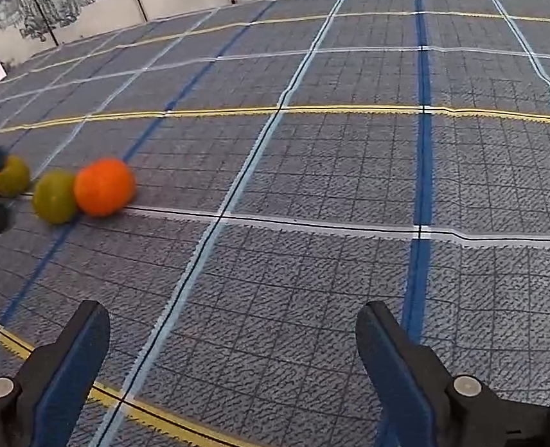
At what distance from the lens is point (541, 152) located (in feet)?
0.63

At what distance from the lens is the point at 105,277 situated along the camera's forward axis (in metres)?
0.20

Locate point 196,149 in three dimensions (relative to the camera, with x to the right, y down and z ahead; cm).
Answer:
(-5.4, -5.2, 26.9)

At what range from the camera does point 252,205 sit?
0.21 metres

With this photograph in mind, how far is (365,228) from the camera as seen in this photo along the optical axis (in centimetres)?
18.6

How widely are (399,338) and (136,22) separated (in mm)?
1415

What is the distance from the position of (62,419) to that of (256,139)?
22.0 cm

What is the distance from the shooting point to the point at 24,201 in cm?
27.9

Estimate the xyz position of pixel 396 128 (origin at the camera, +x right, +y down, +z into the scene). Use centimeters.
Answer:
(7.8, -5.9, 23.6)

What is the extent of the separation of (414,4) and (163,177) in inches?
14.46

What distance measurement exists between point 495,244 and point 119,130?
29.8 cm

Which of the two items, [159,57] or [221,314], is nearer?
[221,314]

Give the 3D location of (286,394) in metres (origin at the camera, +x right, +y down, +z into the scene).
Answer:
(0.006, 0.064, 0.138)

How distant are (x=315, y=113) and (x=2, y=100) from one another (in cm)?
59.0

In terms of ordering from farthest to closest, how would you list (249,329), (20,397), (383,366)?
(249,329) → (383,366) → (20,397)

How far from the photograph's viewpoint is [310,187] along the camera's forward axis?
0.22 m

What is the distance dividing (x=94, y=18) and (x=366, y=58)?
1.32m

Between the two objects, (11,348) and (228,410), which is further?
(11,348)

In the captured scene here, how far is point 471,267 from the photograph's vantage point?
0.16 m

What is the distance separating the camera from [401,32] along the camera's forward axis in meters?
0.34

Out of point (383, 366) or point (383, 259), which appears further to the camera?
point (383, 259)

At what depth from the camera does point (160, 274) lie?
0.637 feet

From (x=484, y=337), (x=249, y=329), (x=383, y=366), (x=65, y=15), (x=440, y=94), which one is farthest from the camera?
(x=65, y=15)
